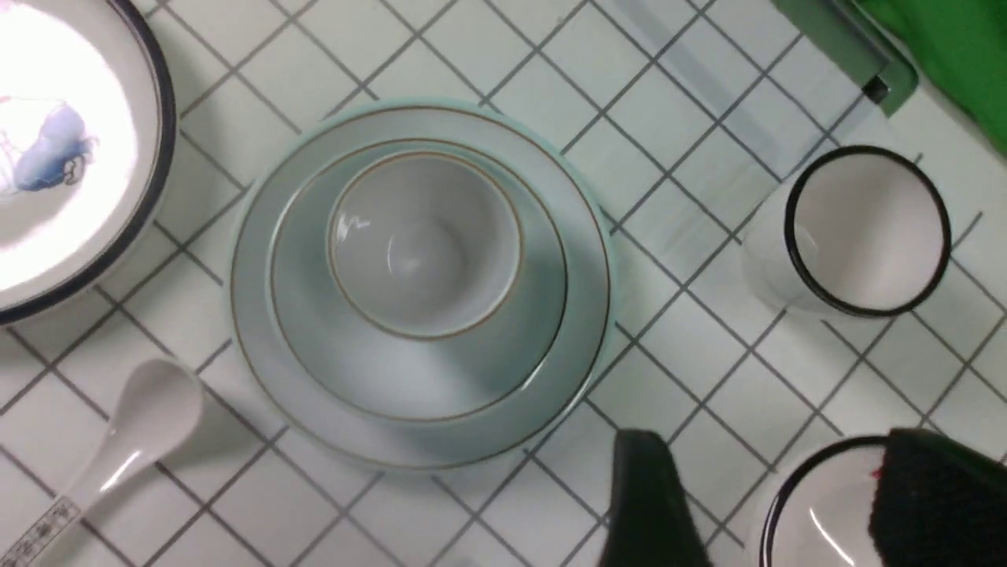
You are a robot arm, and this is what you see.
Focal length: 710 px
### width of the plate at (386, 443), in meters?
0.176 m

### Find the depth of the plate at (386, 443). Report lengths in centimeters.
32.5 cm

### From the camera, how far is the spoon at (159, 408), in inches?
12.5 in

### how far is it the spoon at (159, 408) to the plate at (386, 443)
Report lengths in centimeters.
10.1 cm

